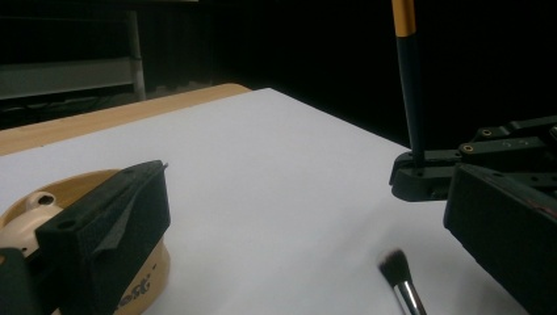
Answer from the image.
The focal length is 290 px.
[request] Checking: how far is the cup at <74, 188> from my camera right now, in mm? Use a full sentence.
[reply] Seen from the camera, the cup at <74, 188> lies at a depth of 175 mm.
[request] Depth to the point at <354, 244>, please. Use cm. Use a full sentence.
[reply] From the viewpoint of this photo, the point at <354, 244> is 27.2 cm away.
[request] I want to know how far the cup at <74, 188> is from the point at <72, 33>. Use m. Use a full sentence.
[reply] Measured in 3D, the distance from the cup at <74, 188> to the point at <72, 33> is 1.624 m.
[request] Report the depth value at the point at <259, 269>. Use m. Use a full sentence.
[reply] From the viewpoint of this photo, the point at <259, 269> is 0.232 m away.
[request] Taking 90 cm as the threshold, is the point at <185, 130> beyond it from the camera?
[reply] No.
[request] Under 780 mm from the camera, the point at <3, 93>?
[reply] No.
